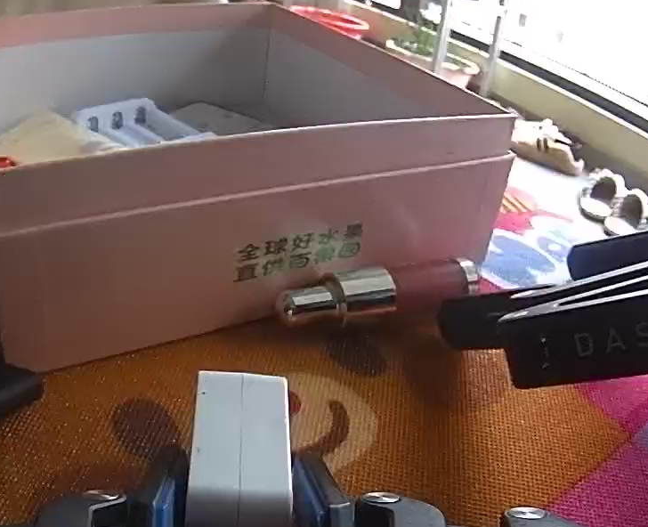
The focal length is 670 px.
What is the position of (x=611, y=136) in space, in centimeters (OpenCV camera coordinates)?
(92.9, -41.1, 197.4)

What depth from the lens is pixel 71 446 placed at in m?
0.17

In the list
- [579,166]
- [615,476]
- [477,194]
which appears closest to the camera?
[615,476]

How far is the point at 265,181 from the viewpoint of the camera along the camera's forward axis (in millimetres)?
195

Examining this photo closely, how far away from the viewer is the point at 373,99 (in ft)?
1.05

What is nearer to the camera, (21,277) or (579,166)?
(21,277)

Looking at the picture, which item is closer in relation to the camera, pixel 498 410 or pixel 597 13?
pixel 498 410

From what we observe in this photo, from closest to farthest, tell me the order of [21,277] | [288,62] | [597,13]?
[21,277] → [288,62] → [597,13]

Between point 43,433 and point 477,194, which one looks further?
point 477,194

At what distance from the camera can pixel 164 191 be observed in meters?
0.18

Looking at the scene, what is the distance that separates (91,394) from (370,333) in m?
0.10

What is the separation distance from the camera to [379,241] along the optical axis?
0.777 feet

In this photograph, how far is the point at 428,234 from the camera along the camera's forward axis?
0.25m

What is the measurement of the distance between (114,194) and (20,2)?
13.12 inches

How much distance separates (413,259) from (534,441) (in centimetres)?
8.7

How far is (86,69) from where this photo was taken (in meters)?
0.33

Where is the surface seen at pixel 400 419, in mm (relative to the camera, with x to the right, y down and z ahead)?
(24, 46, 196)

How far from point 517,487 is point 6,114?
297mm

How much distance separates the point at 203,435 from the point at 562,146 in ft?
6.70

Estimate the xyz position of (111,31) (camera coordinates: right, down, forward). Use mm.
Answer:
(-110, -126, 330)

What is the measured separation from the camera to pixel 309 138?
7.80 inches

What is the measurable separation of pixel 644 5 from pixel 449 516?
238.6 cm

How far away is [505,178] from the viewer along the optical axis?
261 mm
